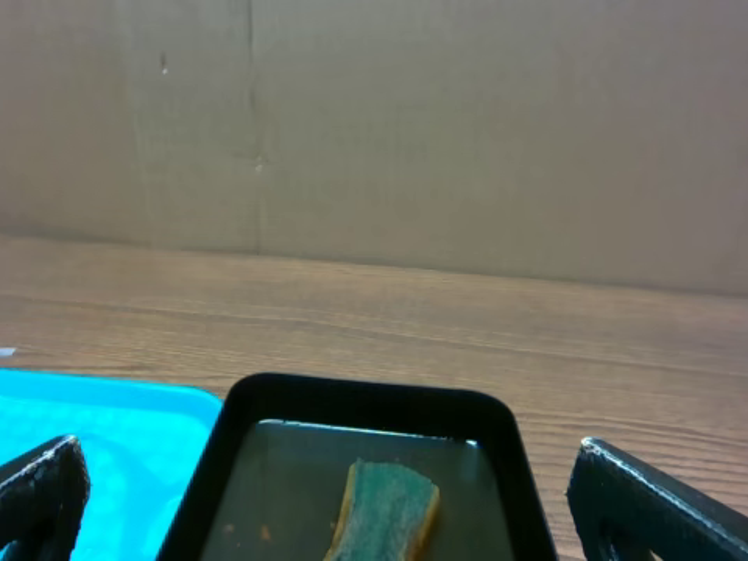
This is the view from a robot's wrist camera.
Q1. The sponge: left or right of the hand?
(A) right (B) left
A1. A

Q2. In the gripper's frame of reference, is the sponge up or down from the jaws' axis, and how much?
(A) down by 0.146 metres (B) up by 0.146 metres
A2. A

